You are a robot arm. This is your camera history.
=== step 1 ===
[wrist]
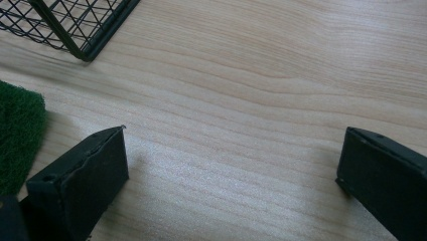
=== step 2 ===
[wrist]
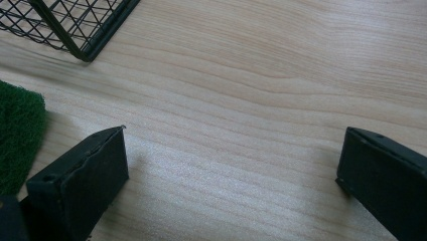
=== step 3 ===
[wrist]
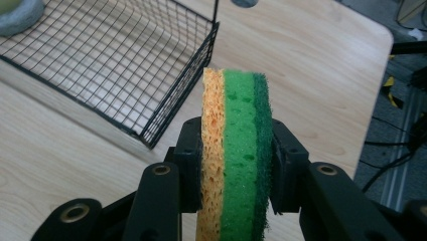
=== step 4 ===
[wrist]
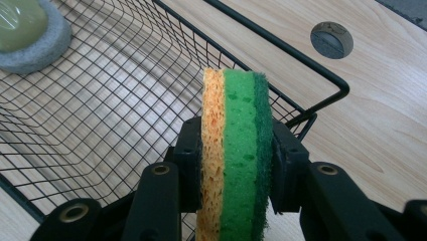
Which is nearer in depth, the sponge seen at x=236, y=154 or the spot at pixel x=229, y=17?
The sponge seen at x=236, y=154
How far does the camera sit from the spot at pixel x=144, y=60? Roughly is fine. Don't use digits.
Nine inches
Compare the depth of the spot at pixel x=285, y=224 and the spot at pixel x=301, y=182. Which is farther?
The spot at pixel x=285, y=224
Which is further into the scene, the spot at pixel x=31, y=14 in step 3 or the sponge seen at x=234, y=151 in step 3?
The spot at pixel x=31, y=14 in step 3
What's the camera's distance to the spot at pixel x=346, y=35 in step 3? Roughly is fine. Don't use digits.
Fourteen inches
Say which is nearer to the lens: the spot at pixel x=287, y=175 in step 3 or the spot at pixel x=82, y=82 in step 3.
The spot at pixel x=287, y=175 in step 3
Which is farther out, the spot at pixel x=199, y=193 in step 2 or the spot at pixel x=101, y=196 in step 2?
The spot at pixel x=199, y=193 in step 2
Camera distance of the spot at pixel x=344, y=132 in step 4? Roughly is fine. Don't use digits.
Nine inches
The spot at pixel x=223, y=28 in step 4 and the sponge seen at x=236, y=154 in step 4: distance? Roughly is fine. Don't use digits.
Eight inches
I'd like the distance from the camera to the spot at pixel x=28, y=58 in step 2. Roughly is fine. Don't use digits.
Five inches
